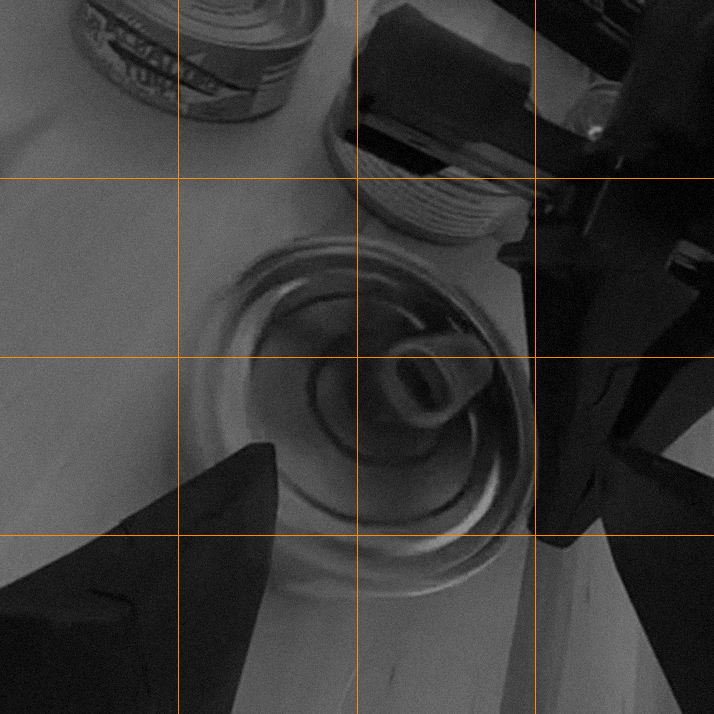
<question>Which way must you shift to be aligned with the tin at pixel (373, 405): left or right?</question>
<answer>Left.</answer>
